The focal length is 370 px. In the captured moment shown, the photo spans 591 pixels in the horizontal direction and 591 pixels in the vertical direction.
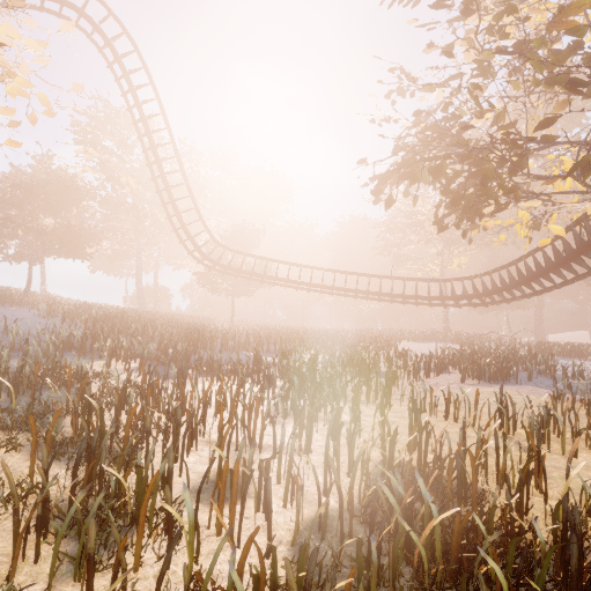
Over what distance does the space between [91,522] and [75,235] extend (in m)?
37.2

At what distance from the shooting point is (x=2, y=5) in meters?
20.8

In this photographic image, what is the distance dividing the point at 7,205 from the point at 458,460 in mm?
41381

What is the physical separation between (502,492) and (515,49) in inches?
422

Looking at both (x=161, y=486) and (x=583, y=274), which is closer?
(x=161, y=486)

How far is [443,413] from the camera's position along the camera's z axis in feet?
37.3

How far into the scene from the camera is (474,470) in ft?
17.6

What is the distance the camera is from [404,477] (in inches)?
255

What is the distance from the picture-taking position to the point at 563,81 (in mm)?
8591

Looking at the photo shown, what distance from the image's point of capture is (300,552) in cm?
376

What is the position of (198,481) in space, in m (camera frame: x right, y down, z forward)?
(-1.64, 3.20, 6.59)

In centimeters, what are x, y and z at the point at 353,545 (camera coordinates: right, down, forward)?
(78, 329, 493)

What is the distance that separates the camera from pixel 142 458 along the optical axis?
702 centimetres

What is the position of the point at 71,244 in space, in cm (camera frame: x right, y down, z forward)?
(-2042, -473, 3544)

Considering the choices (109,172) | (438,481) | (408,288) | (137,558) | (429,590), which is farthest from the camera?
(408,288)

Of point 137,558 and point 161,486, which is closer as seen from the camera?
point 137,558

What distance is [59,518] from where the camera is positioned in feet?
17.1

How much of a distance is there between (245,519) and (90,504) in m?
2.14

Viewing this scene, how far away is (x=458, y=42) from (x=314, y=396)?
15494 mm

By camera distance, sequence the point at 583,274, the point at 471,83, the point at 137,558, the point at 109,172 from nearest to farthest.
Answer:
the point at 137,558 < the point at 471,83 < the point at 583,274 < the point at 109,172

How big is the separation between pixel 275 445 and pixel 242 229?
114 ft

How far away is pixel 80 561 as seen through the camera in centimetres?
439

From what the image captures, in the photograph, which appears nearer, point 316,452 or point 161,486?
point 161,486
